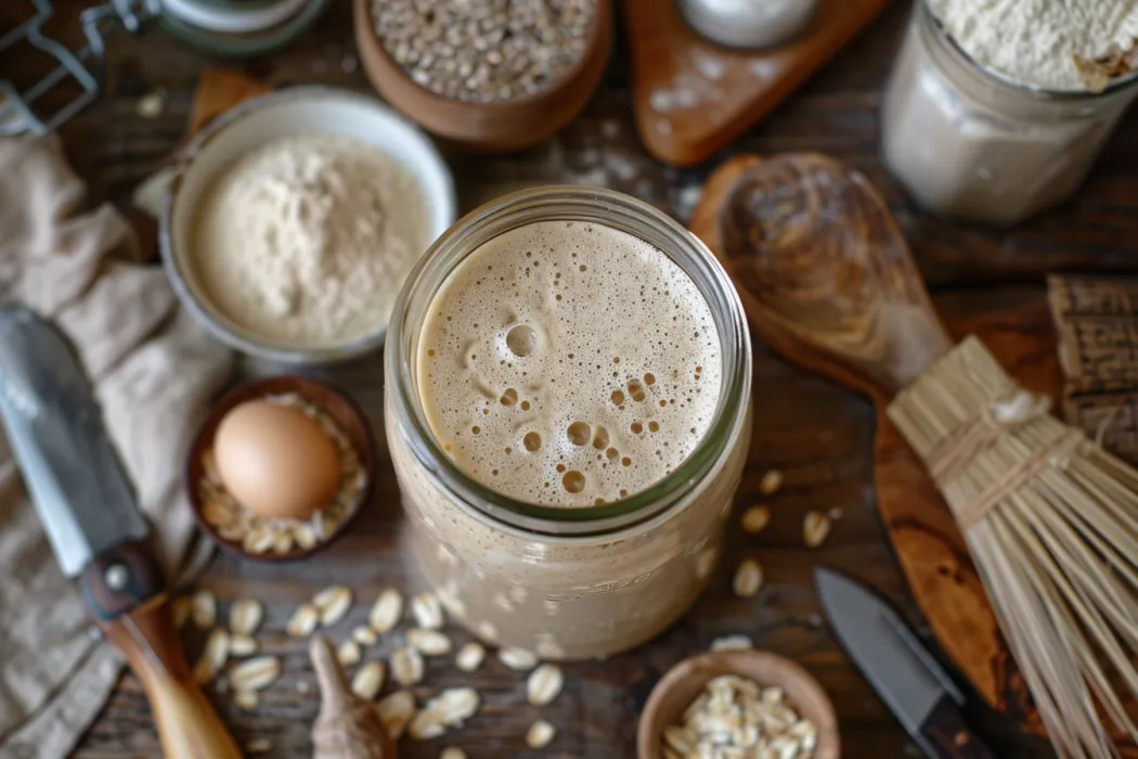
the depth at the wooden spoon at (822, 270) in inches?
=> 25.6 inches
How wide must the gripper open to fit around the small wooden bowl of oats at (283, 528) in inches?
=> 2.9 inches
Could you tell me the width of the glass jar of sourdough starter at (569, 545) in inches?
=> 4.3 inches
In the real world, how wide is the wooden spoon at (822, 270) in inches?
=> 2.7 inches
